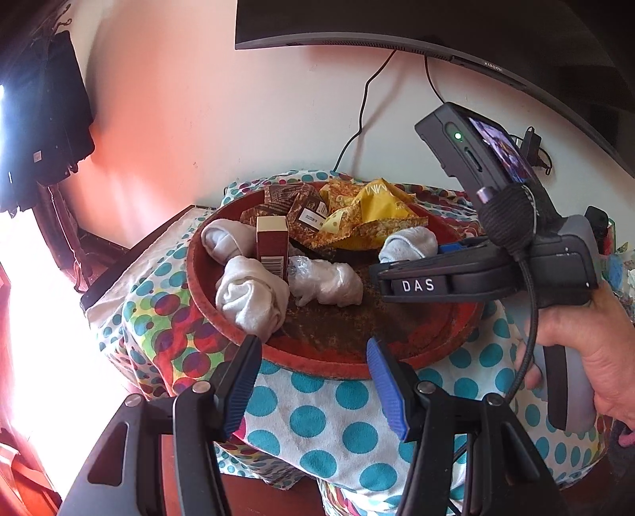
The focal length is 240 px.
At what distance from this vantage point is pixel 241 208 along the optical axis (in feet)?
1.052

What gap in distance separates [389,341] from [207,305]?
15.1 centimetres

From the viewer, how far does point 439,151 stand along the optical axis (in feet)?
0.333

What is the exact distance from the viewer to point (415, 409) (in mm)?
64

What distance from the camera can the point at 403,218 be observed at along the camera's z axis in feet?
0.707

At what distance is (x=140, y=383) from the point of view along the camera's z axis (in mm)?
251

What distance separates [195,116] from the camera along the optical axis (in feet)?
1.725

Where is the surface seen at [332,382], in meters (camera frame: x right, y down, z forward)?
(0.015, 0.081, 0.169)

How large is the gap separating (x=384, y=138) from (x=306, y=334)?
1.439 feet

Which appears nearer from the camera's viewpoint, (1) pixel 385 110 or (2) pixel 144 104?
(1) pixel 385 110

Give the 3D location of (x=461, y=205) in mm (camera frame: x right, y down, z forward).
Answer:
(330, -151, 455)

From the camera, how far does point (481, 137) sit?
80mm

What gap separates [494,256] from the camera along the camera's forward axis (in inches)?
3.33

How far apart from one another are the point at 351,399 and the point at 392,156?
1.560 feet

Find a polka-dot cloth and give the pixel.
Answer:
(333,413)

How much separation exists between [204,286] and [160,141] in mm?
738

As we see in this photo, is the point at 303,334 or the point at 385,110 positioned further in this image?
the point at 385,110

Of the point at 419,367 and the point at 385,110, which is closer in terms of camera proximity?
the point at 419,367
